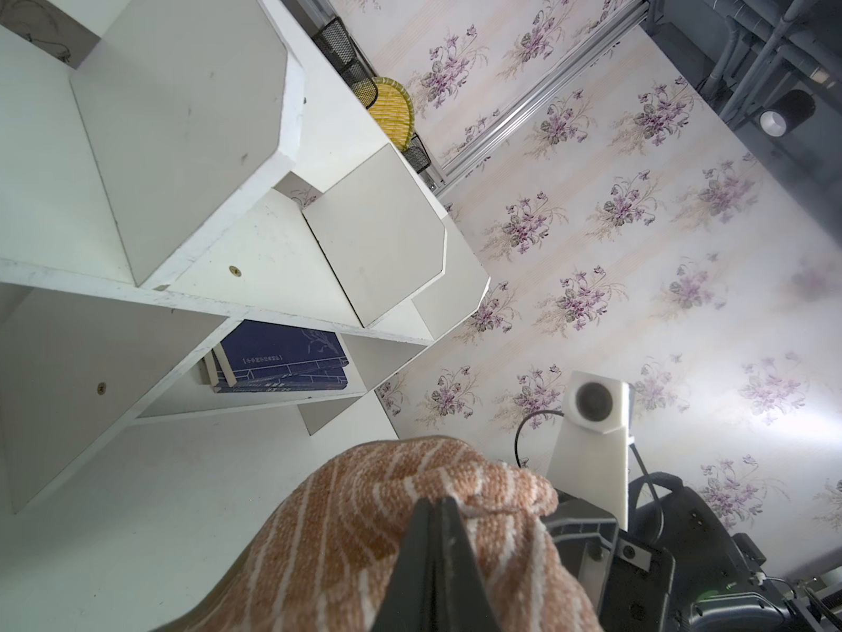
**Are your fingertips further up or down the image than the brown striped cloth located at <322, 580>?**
up

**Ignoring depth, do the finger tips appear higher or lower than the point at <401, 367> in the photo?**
lower

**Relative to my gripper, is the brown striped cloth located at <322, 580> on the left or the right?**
left

